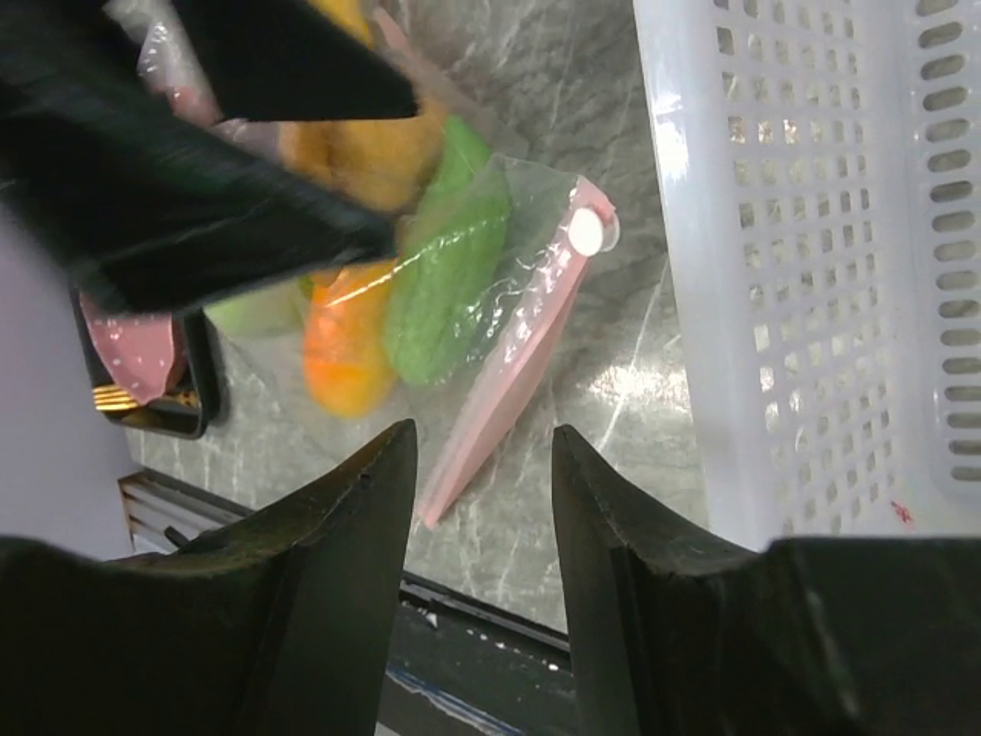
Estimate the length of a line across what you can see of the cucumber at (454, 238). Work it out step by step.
Physical span ≈ 12.4 cm
Endpoints: (408, 382), (485, 144)
Span in pixels = √((485 − 408)² + (382 − 144)²) = 250 px
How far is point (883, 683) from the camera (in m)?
0.029
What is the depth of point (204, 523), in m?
0.592
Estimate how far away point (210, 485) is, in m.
0.575
